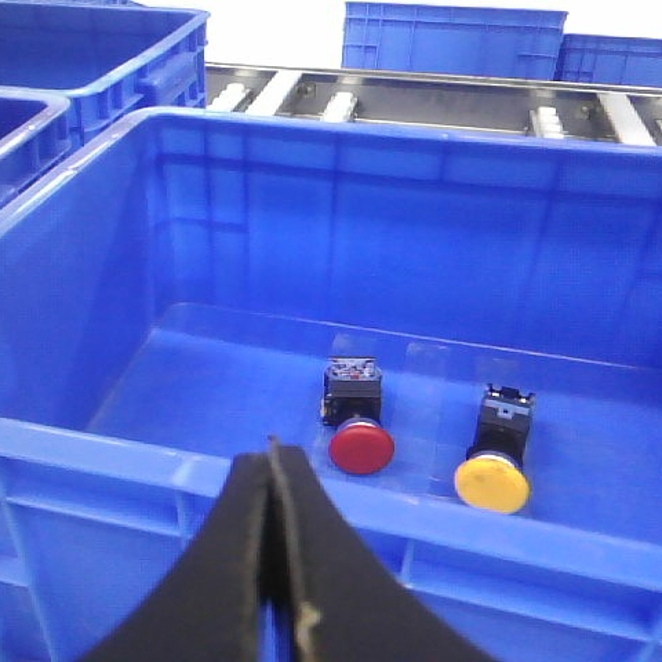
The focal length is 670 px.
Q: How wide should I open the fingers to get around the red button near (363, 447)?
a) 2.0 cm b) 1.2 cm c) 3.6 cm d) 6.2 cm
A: c
